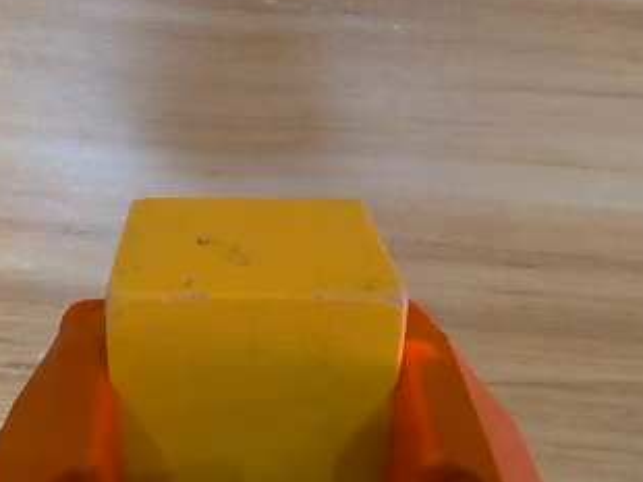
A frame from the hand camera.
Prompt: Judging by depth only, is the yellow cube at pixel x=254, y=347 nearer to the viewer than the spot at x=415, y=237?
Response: yes

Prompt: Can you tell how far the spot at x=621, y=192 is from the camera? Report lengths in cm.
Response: 21.9 cm

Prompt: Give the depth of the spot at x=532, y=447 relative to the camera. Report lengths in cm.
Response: 24.7 cm

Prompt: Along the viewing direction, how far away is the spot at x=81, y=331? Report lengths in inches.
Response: 5.0 in

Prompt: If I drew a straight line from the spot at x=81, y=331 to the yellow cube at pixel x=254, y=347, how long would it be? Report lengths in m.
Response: 0.031 m

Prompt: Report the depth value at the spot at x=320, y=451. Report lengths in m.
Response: 0.124 m

